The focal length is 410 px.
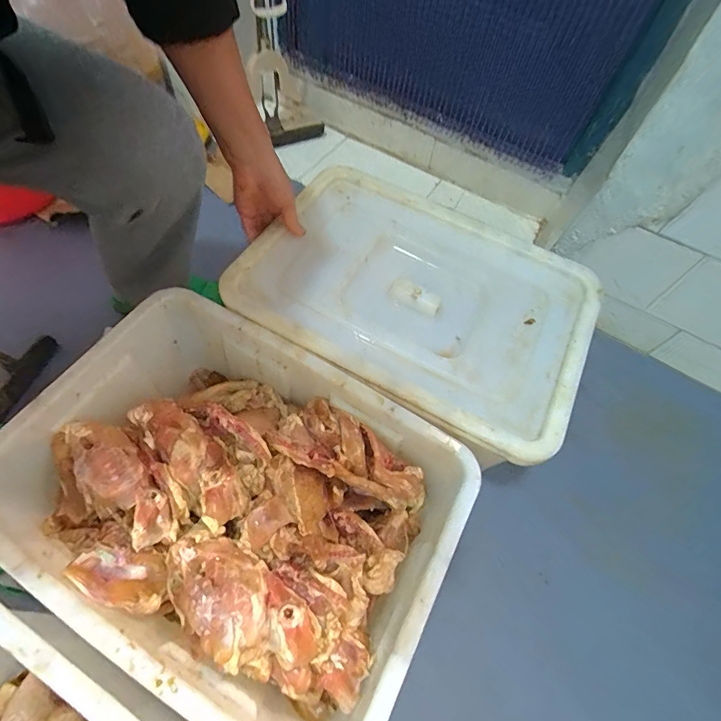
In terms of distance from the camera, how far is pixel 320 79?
109.0 centimetres

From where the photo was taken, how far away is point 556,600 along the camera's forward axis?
0.622m

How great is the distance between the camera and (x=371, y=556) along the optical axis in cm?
47.4

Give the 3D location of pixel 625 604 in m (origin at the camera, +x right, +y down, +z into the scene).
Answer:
(0.390, 0.360, 0.616)

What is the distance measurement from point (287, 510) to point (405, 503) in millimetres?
153

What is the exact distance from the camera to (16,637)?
1.134ft

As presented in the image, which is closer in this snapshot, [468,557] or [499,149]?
[468,557]

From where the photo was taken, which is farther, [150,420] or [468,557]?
[468,557]

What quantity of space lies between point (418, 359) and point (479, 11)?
79.2 cm

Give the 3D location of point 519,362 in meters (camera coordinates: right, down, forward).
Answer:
(0.213, 0.002, 0.557)

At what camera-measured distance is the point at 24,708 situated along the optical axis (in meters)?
0.470

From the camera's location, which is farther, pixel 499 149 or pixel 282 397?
pixel 499 149

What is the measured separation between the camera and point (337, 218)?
0.654 m

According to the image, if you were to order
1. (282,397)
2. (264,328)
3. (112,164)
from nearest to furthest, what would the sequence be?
(112,164) → (264,328) → (282,397)

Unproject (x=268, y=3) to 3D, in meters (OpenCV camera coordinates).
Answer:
(-0.199, -0.765, 0.872)

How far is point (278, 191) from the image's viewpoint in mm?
554

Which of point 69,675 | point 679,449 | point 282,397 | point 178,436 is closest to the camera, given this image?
point 69,675

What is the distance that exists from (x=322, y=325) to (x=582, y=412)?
0.542 metres

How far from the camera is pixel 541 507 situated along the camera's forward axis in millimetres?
702

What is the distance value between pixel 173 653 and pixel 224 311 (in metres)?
0.372

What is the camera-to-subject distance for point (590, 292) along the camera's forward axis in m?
0.606

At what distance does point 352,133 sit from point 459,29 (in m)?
0.343

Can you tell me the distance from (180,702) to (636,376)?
853 millimetres
